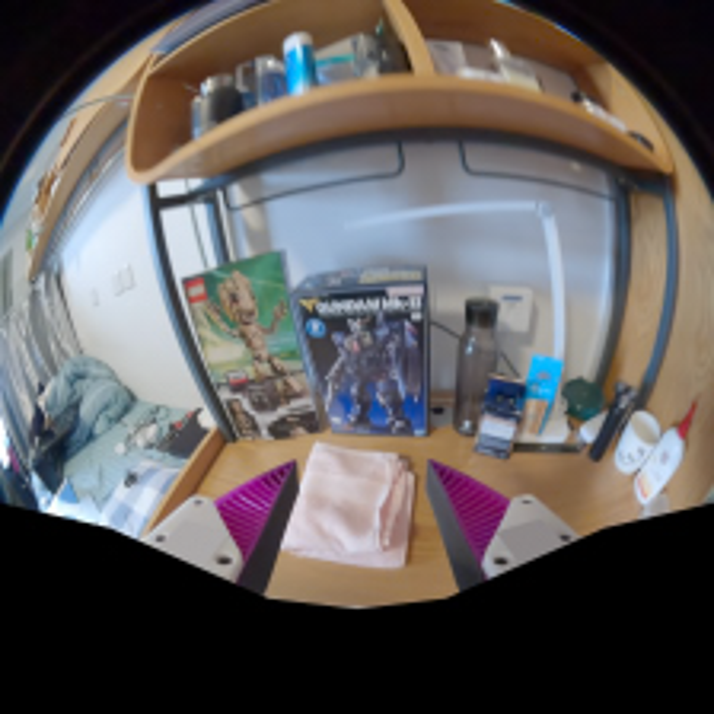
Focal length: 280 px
**Question:** Tell me how far into the scene the surface at (540, 470) sits, measured from the camera.
1: 17 centimeters 2: 38 centimeters 3: 25 centimeters
**Answer:** 2: 38 centimeters

**Question:** Find the distance between the surface at (266, 466) and the camera.
1: 94 centimeters 2: 27 centimeters 3: 50 centimeters 4: 175 centimeters
**Answer:** 3: 50 centimeters

**Question:** So which is further, the surface at (199, 454) or the surface at (530, 530)?
1: the surface at (530, 530) 2: the surface at (199, 454)
**Answer:** 2: the surface at (199, 454)

**Question:** Depth to the surface at (291, 186), please.
1: 105 centimeters 2: 48 centimeters 3: 22 centimeters
**Answer:** 2: 48 centimeters

**Question:** Give the depth of the surface at (473, 269) relative to the camera.
1: 23 centimeters 2: 49 centimeters
**Answer:** 2: 49 centimeters

**Question:** The surface at (199, 454) and the surface at (498, 170): distance?
1: 126 centimeters 2: 81 centimeters
**Answer:** 2: 81 centimeters

